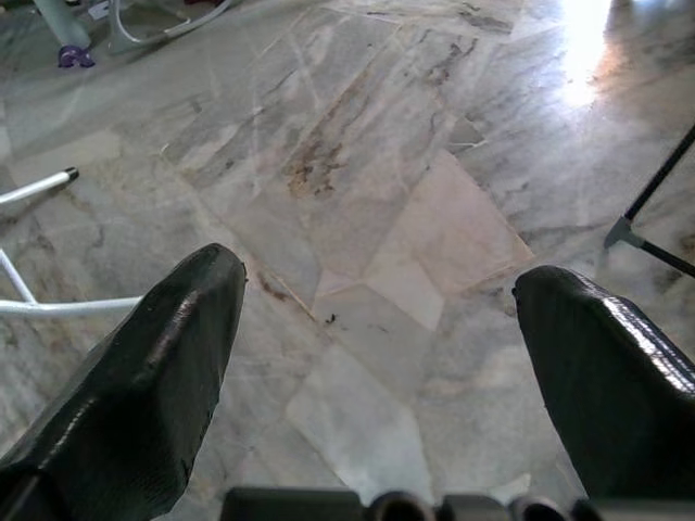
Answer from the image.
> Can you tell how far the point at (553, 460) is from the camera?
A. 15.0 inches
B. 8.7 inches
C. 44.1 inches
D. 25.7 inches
D
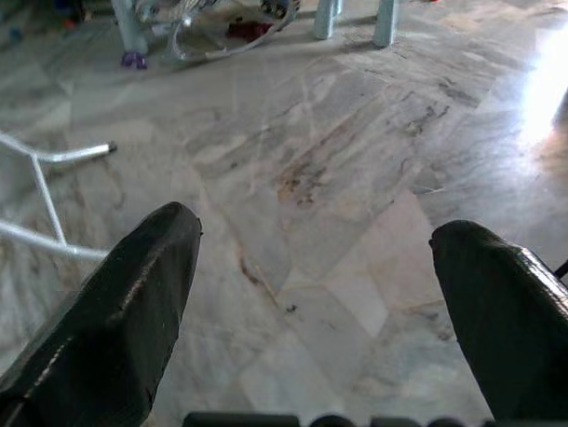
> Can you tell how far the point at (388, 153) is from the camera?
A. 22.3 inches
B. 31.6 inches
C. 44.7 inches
C
